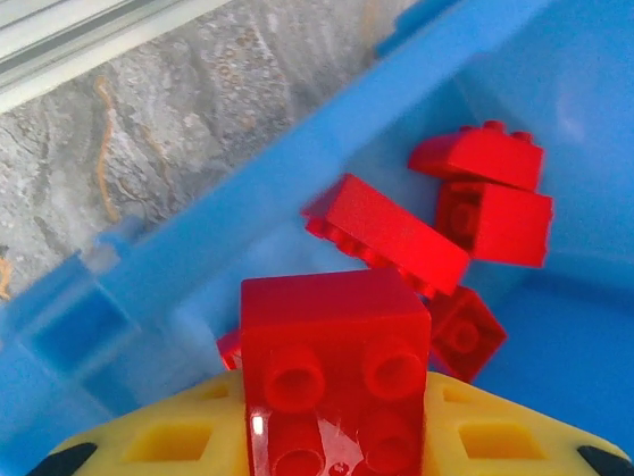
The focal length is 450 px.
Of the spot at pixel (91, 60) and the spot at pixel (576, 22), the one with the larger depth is the spot at pixel (91, 60).
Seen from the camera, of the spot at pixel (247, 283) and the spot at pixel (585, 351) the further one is the spot at pixel (585, 351).
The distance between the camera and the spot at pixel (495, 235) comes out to 187 mm.
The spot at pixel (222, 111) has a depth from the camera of 176 mm.
